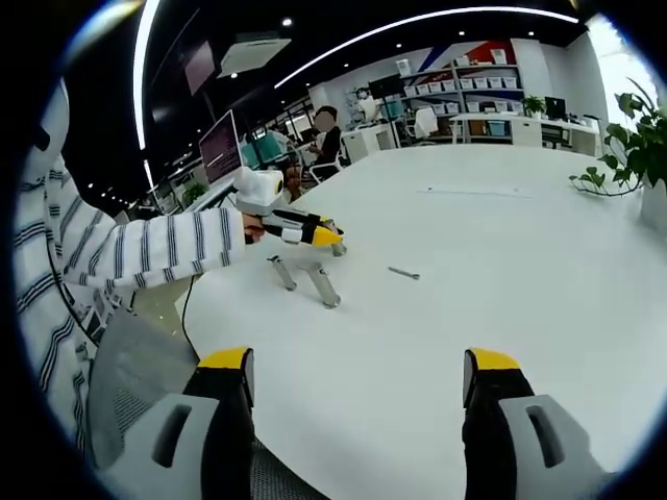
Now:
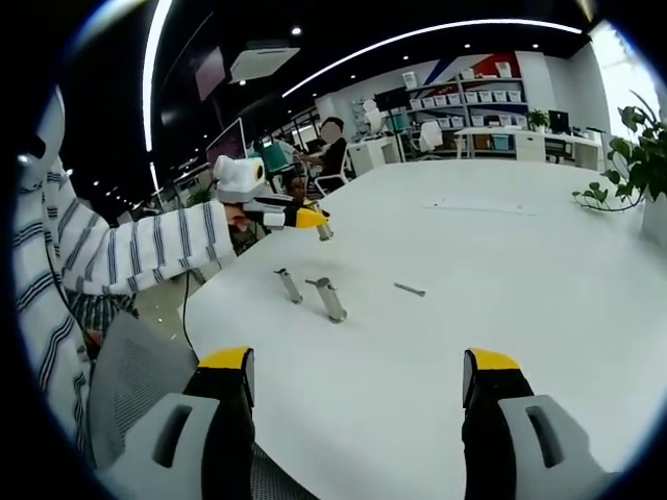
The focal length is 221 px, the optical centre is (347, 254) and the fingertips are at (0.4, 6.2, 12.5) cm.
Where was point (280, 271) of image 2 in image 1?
[273, 258]
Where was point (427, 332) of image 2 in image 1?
[423, 317]
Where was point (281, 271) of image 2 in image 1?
[274, 258]
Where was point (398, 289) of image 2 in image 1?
[392, 273]
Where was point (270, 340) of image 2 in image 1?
[266, 329]
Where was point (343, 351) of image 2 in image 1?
[338, 337]
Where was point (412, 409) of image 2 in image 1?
[409, 398]
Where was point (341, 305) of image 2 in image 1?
[334, 291]
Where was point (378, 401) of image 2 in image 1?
[375, 388]
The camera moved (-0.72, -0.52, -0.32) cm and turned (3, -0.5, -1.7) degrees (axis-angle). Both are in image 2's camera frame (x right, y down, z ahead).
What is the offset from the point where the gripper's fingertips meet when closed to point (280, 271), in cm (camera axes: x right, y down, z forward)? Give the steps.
In image 1: (273, 258)
Lens distortion: small
Corrected for the turn = (273, 258) rotated by (-3, 0.5, 1.7) degrees = (275, 267)
Disparity in x = 275 - 280 = -5 px, too small to triangulate
Estimated depth ≈ 32.5 cm
Right of the camera ≈ -10.1 cm
Down from the camera ≈ 2.5 cm
From the fingertips = (right, down, depth) - fingertips = (-10.1, 2.5, 32.5) - (0.4, 6.2, 12.5) = (-10.5, -3.7, 20.0) cm
Between the fingers? no
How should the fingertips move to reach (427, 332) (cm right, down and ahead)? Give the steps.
In image 1: (423, 317)
Lens distortion: small
Corrected for the turn = (423, 317) rotated by (-3, 0.5, 1.7) degrees = (424, 332)
Disparity in x = 424 - 427 = -3 px, too small to triangulate
Estimated depth ≈ 23.2 cm
Right of the camera ≈ 9.3 cm
Down from the camera ≈ 9.0 cm
From the fingertips = (right, down, depth) - fingertips = (9.3, 9.0, 23.2) - (0.4, 6.2, 12.5) = (8.9, 2.8, 10.7) cm
Between the fingers? no
